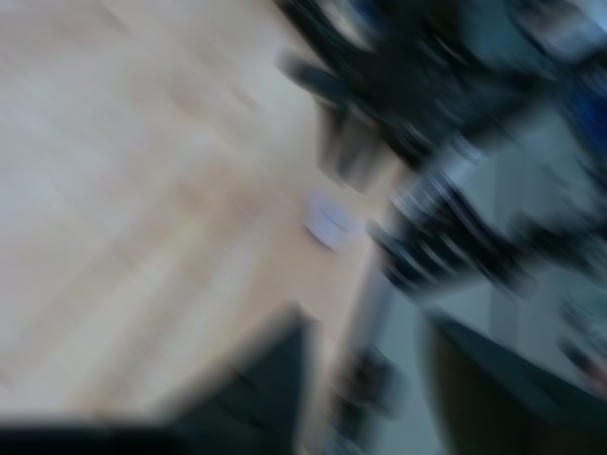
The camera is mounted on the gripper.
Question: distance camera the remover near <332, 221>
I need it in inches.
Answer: around 20.4 inches

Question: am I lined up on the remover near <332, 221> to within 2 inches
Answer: nope

